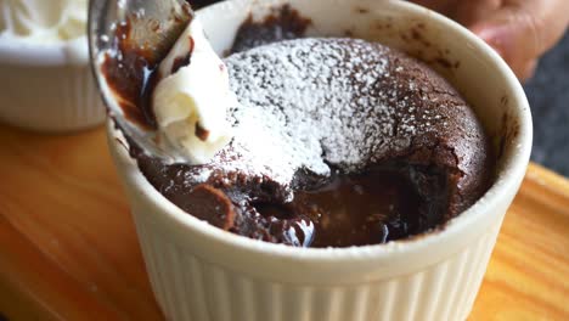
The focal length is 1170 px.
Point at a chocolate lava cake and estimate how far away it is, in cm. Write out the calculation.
Location: (333, 146)
Edge pixels: (133, 153), (486, 142)
Apparent span = √((486 − 133)² + (153 − 142)²) = 353 px
True span ≈ 7.7 cm
Depth = focal length × true span / apparent span = 1170 × 7.7 / 353 = 25.5 cm
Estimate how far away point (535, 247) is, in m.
0.285
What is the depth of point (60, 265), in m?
0.280
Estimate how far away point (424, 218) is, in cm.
24.4
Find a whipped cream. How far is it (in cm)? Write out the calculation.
Location: (193, 97)
Edge pixels: (190, 23), (198, 163)
Apparent span = √((198 − 190)² + (163 − 23)²) = 140 px
True span ≈ 2.8 cm
Depth = focal length × true span / apparent span = 1170 × 2.8 / 140 = 23.4 cm
